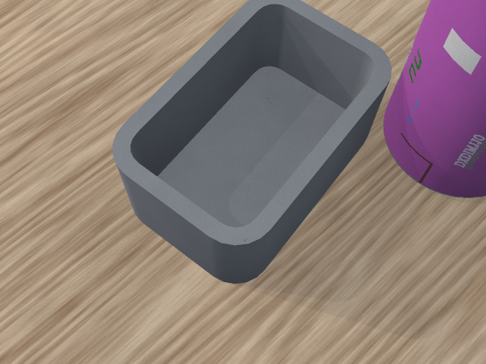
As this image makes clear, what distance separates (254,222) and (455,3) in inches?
3.77

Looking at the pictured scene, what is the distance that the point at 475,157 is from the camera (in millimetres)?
230

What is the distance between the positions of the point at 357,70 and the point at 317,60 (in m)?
0.021

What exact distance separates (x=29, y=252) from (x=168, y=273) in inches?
2.31

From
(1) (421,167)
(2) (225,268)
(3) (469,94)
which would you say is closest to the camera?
(3) (469,94)

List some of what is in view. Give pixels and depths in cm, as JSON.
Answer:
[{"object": "tray", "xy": [250, 134], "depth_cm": 27.4}]

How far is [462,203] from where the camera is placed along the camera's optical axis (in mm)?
264

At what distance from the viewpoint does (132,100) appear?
0.285 metres

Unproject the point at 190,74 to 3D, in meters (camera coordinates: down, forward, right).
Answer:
(-0.042, 0.236, -0.020)

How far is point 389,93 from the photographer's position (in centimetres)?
28.9

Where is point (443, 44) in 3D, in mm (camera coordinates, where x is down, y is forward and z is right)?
(-46, 202, 67)

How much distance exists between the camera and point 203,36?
11.91 inches

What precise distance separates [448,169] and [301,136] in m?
0.066

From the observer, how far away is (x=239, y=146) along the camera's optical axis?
0.271m

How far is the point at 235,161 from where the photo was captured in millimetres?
268

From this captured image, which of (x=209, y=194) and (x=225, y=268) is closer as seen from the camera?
(x=225, y=268)

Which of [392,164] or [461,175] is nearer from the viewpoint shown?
[461,175]

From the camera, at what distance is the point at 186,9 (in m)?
0.310
